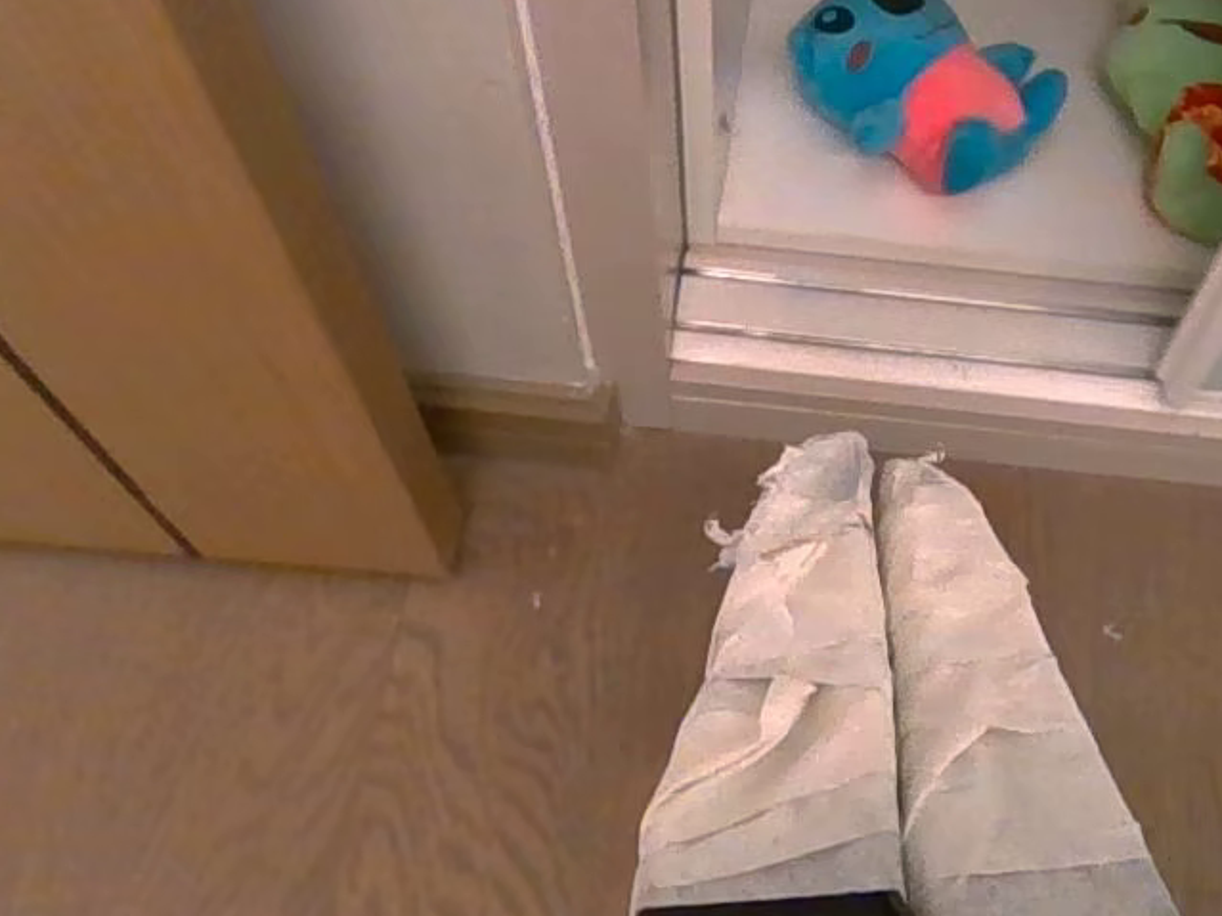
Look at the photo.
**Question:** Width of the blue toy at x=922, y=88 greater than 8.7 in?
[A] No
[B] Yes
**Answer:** [A] No

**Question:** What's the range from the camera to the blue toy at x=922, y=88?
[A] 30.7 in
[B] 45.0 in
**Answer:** [A] 30.7 in

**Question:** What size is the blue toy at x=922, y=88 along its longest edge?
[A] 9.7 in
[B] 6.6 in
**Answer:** [B] 6.6 in

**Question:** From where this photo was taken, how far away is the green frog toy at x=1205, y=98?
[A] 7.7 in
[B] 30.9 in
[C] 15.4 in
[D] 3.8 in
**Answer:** [B] 30.9 in

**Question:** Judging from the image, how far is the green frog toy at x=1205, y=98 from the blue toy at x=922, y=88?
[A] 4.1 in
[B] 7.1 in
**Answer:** [B] 7.1 in

